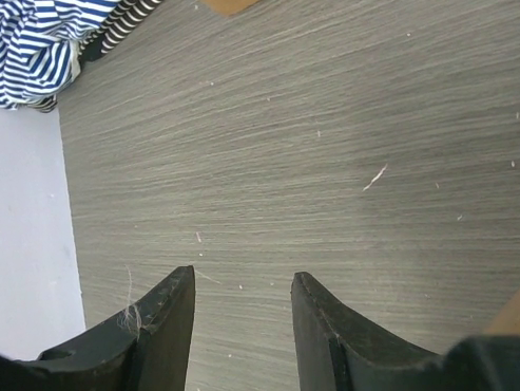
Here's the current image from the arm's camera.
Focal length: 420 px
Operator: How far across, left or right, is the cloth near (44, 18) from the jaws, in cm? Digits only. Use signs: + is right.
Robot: -18.8
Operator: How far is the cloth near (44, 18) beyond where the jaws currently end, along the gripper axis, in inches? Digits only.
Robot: 12.4
